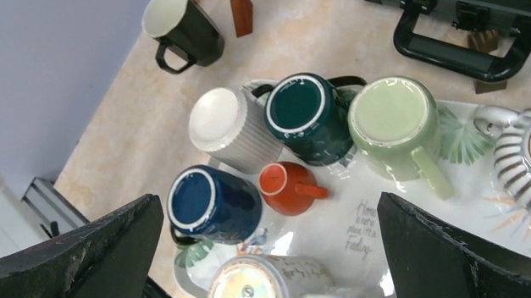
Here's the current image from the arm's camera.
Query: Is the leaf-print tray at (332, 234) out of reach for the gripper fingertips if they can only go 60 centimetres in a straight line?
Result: nope
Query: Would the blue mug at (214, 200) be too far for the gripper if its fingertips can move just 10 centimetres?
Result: yep
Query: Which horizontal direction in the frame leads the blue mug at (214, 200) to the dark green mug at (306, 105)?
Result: right
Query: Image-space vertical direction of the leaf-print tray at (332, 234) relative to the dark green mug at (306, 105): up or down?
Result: down
